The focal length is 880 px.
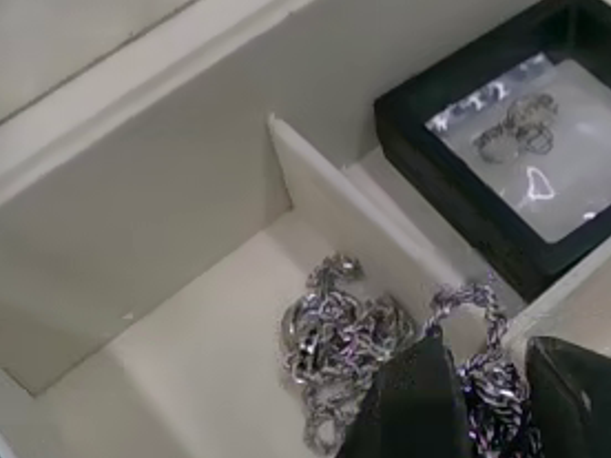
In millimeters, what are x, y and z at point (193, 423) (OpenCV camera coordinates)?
(-26, 46, 205)

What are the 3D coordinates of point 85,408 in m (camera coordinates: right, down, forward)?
(-0.052, 0.043, 0.212)

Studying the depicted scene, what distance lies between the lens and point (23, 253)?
0.614 ft

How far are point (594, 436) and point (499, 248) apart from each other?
0.429ft

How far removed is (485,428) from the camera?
0.085m

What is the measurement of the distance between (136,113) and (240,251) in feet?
0.178

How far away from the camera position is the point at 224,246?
0.732ft

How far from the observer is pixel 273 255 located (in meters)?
0.223

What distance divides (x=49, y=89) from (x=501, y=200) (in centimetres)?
10.2

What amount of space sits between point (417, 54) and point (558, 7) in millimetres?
41

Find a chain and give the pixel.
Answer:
(350, 344)

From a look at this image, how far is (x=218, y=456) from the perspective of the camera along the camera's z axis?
0.653 ft

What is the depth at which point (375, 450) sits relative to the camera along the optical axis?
0.074m

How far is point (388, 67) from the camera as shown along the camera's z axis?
21.7 centimetres

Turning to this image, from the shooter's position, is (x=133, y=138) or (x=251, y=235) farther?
(x=251, y=235)

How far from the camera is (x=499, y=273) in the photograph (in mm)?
205
